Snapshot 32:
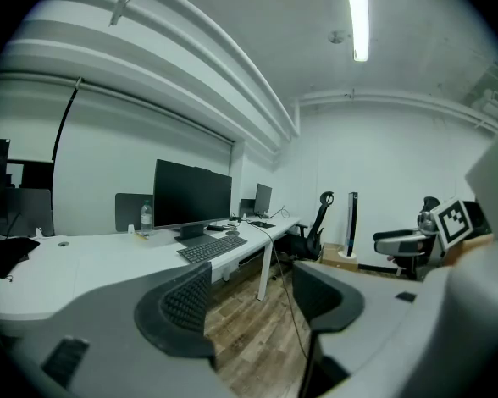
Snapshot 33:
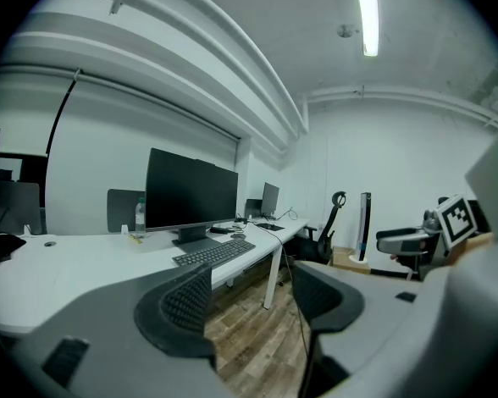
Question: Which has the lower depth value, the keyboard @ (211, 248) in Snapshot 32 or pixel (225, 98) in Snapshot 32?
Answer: the keyboard @ (211, 248) in Snapshot 32

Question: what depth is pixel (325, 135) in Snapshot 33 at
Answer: 194.2 cm

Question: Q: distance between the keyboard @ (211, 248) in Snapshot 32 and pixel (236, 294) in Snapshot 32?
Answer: 99.4 cm

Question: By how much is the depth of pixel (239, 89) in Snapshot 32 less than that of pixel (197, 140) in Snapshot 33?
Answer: 22.2 cm

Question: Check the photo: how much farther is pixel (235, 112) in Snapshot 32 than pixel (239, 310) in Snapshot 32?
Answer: 33.9 cm

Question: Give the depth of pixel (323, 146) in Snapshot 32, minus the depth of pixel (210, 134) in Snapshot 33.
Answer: 69.5 cm

